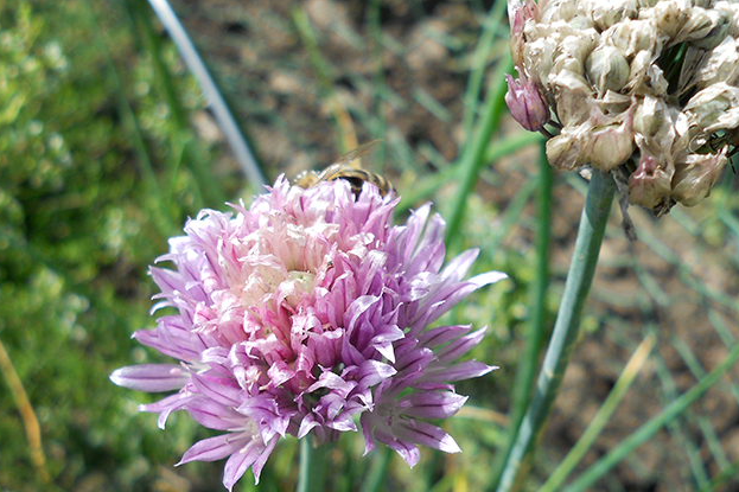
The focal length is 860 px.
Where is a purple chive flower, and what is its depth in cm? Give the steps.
Pixel: (310, 326)
Edges: (110, 376), (502, 276)
Apparent span = sqrt((502 - 110)^2 + (376 - 276)^2) = 405 px
Physical span ≈ 3.6 cm
Depth = focal length * physical span / apparent span = 860 * 3.6 / 405 = 7.6 cm
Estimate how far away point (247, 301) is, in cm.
7.5
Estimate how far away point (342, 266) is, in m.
0.07
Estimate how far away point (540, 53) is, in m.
0.07
